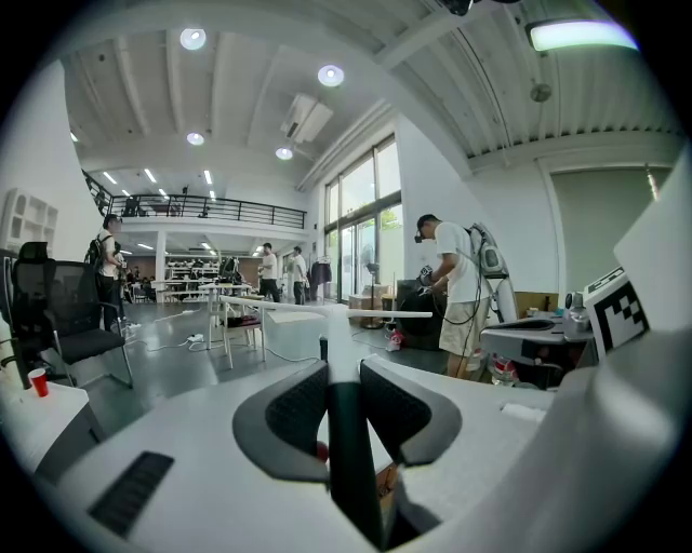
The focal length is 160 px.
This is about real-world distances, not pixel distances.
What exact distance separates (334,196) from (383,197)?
227.8 centimetres

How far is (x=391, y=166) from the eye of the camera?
3226 millimetres

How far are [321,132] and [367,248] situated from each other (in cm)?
375.8

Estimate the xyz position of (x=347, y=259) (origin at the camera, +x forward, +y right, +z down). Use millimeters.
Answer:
(4600, 72, -517)

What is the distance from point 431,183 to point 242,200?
5.552m

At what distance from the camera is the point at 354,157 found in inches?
156.36

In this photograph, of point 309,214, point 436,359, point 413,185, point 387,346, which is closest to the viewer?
point 436,359

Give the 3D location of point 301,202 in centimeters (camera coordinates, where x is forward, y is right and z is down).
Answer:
(582.8, -167.8, -289.6)

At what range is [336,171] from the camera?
458.4 cm

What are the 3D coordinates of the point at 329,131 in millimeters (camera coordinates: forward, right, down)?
(3775, -455, -4243)

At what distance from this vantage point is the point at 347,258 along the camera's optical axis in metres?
4.598

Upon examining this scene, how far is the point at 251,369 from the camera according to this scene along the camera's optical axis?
1273 mm

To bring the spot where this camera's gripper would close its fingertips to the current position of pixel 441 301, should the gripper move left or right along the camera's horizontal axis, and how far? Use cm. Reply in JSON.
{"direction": "right", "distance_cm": 103.9}

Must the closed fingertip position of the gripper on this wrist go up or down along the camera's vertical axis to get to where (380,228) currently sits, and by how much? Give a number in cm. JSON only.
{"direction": "up", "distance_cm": 119.2}

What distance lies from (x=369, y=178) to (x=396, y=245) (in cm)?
199.9

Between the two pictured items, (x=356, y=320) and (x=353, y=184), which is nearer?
(x=356, y=320)

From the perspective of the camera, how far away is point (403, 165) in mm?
2612

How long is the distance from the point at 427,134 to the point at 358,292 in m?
3.572

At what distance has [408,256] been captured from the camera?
2.735m

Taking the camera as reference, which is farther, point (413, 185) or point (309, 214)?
point (309, 214)

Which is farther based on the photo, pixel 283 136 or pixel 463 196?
pixel 283 136

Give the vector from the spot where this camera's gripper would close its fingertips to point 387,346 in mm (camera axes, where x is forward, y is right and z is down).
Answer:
(1762, 509, 777)

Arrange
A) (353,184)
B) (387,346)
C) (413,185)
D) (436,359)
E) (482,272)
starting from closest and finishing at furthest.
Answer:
(482,272), (436,359), (387,346), (413,185), (353,184)

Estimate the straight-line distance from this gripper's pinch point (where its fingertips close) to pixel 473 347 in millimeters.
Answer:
1222

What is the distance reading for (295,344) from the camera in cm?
193.6

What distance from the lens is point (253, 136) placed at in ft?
12.413

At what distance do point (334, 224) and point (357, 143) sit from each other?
2.390 metres
